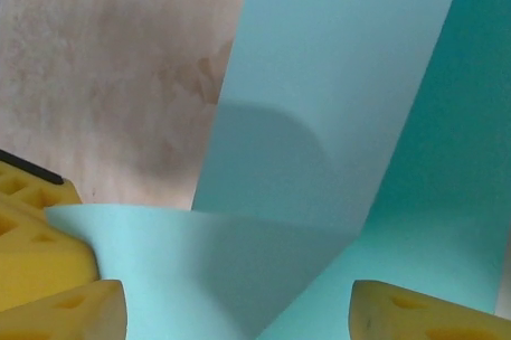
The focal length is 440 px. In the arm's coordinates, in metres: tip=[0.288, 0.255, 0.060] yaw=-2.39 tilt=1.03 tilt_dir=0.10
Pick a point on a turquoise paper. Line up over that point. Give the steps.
Turquoise paper: pixel (433, 238)
Spot straight below the gripper: (376, 272)
Offset right in the image ≈ 0.017 m
Offset up in the image ≈ 0.010 m
Image right, in the arm's axes = (cos(yaw), sin(yaw)) = (cos(-2.39), sin(-2.39)) = (-0.731, -0.683)
Image up, in the arm's axes = (-sin(yaw), cos(yaw)) = (0.683, -0.731)
Move = offset right × image right + offset up × image up = 0.017 × (-0.731, -0.683) + 0.010 × (0.683, -0.731) = (-0.006, -0.019) m
New position = tip + move = (0.288, 0.255) + (-0.006, -0.019) = (0.282, 0.236) m
Length of the move = √((-0.006)² + (-0.019)²) = 0.01992 m
Lined up before the move (within 0.02 m)? 0.01992 < 0.02, so yes
